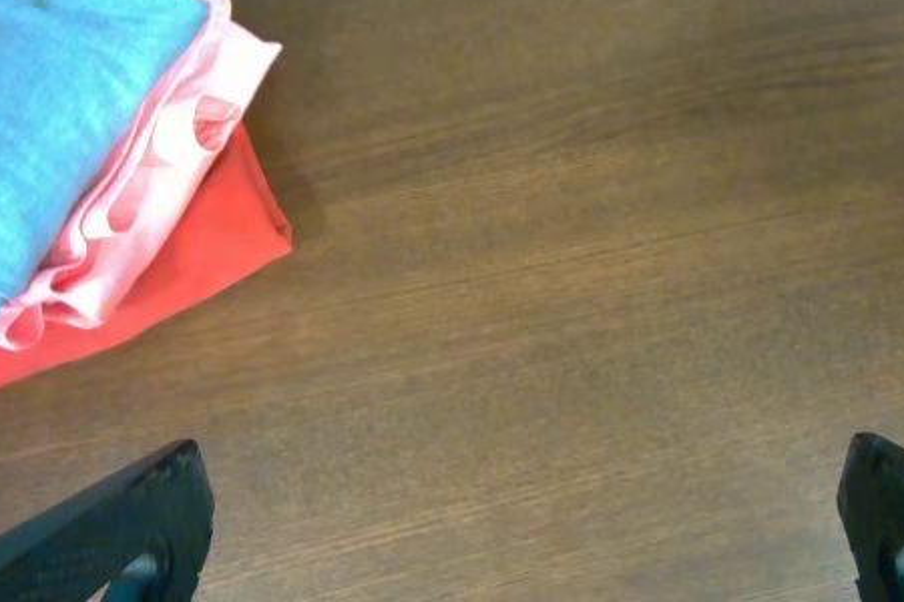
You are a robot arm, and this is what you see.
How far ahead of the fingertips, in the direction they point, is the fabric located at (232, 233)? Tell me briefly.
Around 7.9 in to go.

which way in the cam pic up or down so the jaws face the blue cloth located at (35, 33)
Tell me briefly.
Direction: up.

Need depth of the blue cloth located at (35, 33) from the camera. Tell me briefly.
I'd say 9.6 in.

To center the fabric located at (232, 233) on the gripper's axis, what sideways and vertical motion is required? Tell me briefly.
The gripper should go 5.4 in left and 2.2 in down.

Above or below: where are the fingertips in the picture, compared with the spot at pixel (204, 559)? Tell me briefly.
In the picture, the fingertips are above the spot at pixel (204, 559).

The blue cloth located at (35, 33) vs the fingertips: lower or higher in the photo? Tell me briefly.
The blue cloth located at (35, 33) is higher in the photo.

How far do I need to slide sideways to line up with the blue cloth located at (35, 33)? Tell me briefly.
Just about 7.4 in left.

